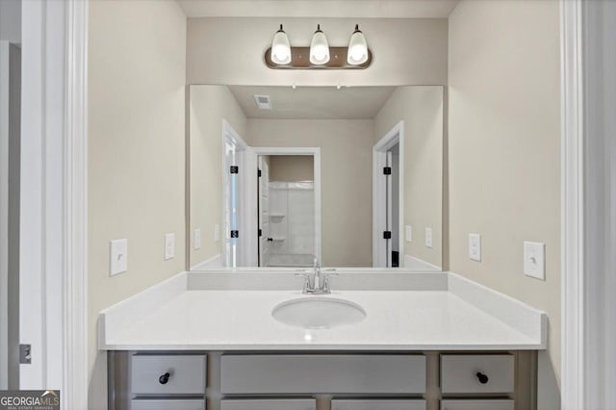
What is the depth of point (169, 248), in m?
1.542
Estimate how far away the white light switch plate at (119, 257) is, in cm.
112.7
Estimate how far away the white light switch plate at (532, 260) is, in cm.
108.7
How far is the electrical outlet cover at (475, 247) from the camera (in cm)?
146.3
